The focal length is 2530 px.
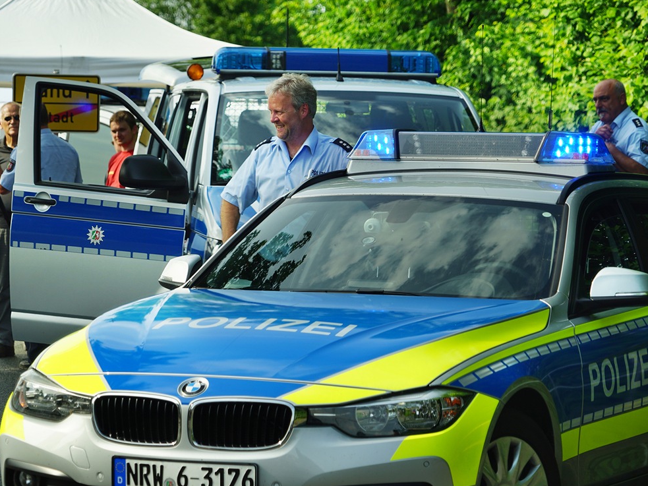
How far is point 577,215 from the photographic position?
989cm

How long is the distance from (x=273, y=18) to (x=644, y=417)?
226ft

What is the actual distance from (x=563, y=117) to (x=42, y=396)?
24629mm

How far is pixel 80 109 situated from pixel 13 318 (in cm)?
288

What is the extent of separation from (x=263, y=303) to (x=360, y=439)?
200 centimetres

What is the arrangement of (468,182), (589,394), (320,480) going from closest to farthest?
(320,480) < (589,394) < (468,182)

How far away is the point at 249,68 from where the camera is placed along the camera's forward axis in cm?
1829

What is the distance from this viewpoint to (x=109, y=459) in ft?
25.8

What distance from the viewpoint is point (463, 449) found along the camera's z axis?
7606 mm

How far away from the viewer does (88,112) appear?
738 inches

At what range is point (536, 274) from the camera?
952 centimetres

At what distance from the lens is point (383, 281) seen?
9.86m

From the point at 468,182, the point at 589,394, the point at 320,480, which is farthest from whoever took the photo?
the point at 468,182

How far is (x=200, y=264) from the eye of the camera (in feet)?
36.7

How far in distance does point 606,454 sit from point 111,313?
199 cm

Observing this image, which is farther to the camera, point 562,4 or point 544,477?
point 562,4

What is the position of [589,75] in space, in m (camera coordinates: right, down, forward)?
(3.29, -2.07, 31.38)

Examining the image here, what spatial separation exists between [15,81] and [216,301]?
10662 millimetres

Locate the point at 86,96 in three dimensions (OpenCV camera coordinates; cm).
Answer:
(-175, -108, 1866)

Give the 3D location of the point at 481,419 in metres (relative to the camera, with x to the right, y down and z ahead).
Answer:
(0.48, 0.54, 7.75)

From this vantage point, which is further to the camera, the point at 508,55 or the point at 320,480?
the point at 508,55

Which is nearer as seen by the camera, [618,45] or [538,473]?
[538,473]

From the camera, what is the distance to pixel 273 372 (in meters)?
7.82
